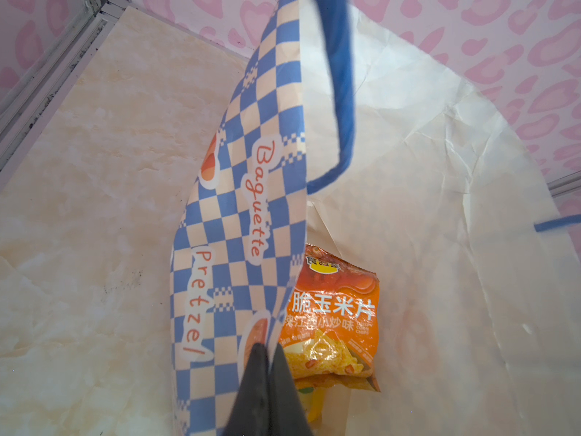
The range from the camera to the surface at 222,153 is 0.128 m.
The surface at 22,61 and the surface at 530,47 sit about 0.846 m from each other.
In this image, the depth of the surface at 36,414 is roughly 0.204 m.
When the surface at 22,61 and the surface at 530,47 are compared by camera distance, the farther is the surface at 530,47.
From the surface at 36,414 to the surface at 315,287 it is 0.282 m.
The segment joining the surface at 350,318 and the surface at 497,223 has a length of 0.129 m.
